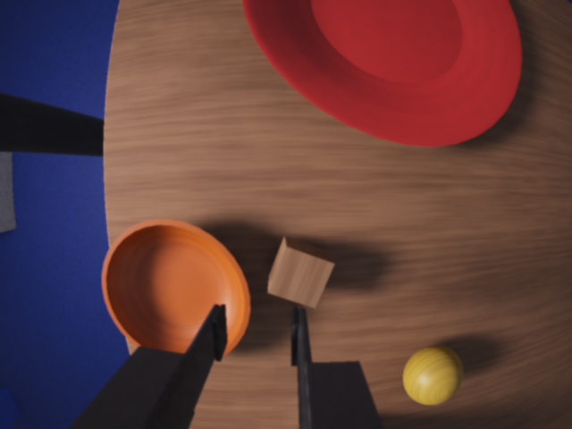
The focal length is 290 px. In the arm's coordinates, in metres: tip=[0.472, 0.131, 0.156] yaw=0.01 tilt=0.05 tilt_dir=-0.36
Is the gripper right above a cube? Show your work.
Cube: at (299, 272)
Going straight down, the gripper lands at: (265, 269)
Gap right in the picture ≈ 0.018 m
Gap up in the picture ≈ 0.008 m
Picture right, in the arm's axes = (cos(yaw), sin(yaw)) = (cos(0.01), sin(0.01)) = (1.000, 0.010)
Picture up, in the arm's axes = (-sin(yaw), cos(yaw)) = (-0.010, 1.000)
Move = gap right × picture right + gap up × picture up = 0.018 × (1.000, 0.010) + 0.008 × (-0.010, 1.000) = (0.018, 0.008) m
Target = tip + move = (0.472, 0.131) + (0.018, 0.008) = (0.490, 0.139) m
Distance to move = √(0.018² + 0.008²) = 0.01970 m
Lined up (within 0.02 m)? 0.01970 < 0.02, so yes
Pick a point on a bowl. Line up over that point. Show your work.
Bowl: at (172, 284)
Going straight down, the gripper lands at: (265, 269)
Gap right in the picture ≈ -0.057 m
Gap up in the picture ≈ -0.011 m
Picture right, in the arm's axes = (cos(yaw), sin(yaw)) = (cos(0.01), sin(0.01)) = (1.000, 0.010)
Picture up, in the arm's axes = (-sin(yaw), cos(yaw)) = (-0.010, 1.000)
Move = gap right × picture right + gap up × picture up = -0.057 × (1.000, 0.010) + (-0.011) × (-0.010, 1.000) = (-0.057, -0.012) m
Target = tip + move = (0.472, 0.131) + (-0.057, -0.012) = (0.415, 0.119) m
Distance to move = √((-0.057)² + (-0.012)²) = 0.058 m
Lined up to begin with (within 0.02 m)? 0.058 ≥ 0.02, so no
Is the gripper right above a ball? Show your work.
Ball: at (433, 374)
Going straight down, the gripper lands at: (265, 269)
Gap right in the picture ≈ 0.103 m
Gap up in the picture ≈ -0.061 m
Picture right, in the arm's axes = (cos(yaw), sin(yaw)) = (cos(0.01), sin(0.01)) = (1.000, 0.010)
Picture up, in the arm's axes = (-sin(yaw), cos(yaw)) = (-0.010, 1.000)
Move = gap right × picture right + gap up × picture up = 0.103 × (1.000, 0.010) + (-0.061) × (-0.010, 1.000) = (0.104, -0.060) m
Target = tip + move = (0.472, 0.131) + (0.104, -0.060) = (0.576, 0.071) m
Distance to move = √(0.104² + (-0.060)²) = 0.120 m
Lined up (within 0.02 m)? 0.120 ≥ 0.02, so no
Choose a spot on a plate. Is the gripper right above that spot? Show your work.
Plate: at (396, 63)
Going straight down, the gripper lands at: (265, 269)
Gap right in the picture ≈ 0.075 m
Gap up in the picture ≈ 0.126 m
Picture right, in the arm's axes = (cos(yaw), sin(yaw)) = (cos(0.01), sin(0.01)) = (1.000, 0.010)
Picture up, in the arm's axes = (-sin(yaw), cos(yaw)) = (-0.010, 1.000)
Move = gap right × picture right + gap up × picture up = 0.075 × (1.000, 0.010) + 0.126 × (-0.010, 1.000) = (0.074, 0.127) m
Target = tip + move = (0.472, 0.131) + (0.074, 0.127) = (0.546, 0.258) m
Distance to move = √(0.074² + 0.127²) = 0.147 m
Lined up (within 0.02 m)? 0.147 ≥ 0.02, so no
